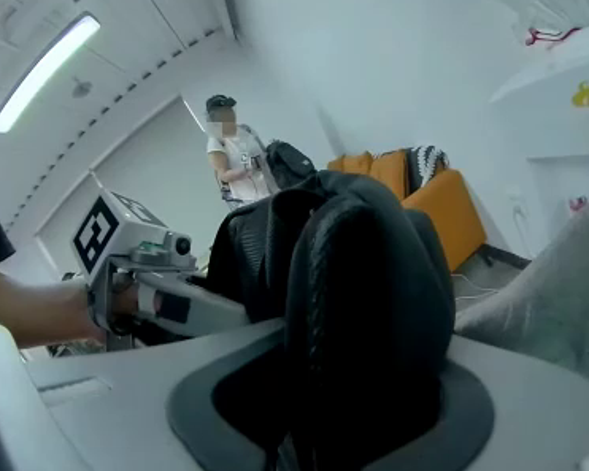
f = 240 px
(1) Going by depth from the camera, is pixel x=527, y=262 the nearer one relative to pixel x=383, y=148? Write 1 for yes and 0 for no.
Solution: 1
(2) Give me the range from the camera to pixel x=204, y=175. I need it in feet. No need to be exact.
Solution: 10 feet.
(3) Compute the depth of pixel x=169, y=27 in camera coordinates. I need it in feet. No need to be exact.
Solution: 6 feet.
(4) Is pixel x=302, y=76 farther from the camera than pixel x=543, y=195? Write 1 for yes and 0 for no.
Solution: 1
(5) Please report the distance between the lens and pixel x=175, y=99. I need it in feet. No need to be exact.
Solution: 9 feet.
